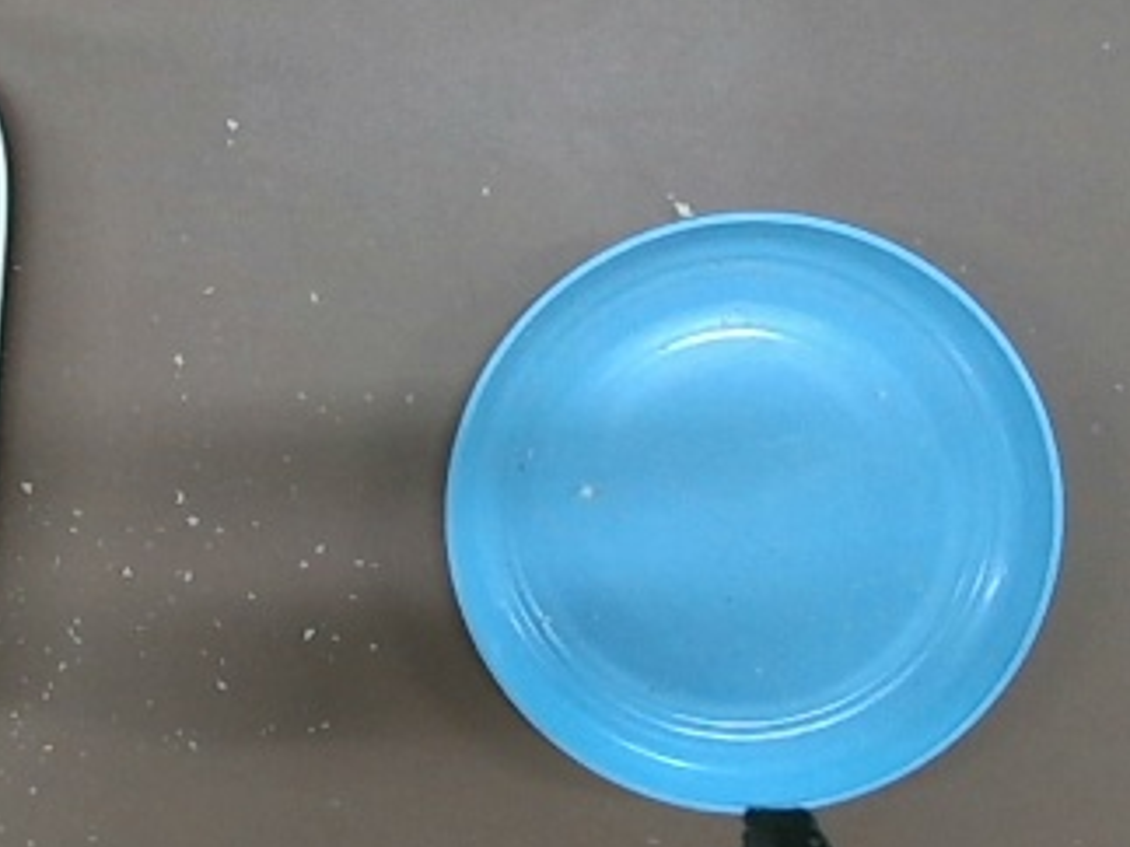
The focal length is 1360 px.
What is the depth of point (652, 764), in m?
0.453
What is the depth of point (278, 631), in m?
0.476
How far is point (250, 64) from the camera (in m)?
0.462
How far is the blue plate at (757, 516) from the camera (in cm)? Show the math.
Physical size ≈ 19.8 cm
Edge pixels: (449, 512), (1061, 512)
Size in pixels = 1061 − 449 = 612 px
Depth = focal length × physical size / size in pixels = 1360 × 19.8 / 612 = 44.0 cm
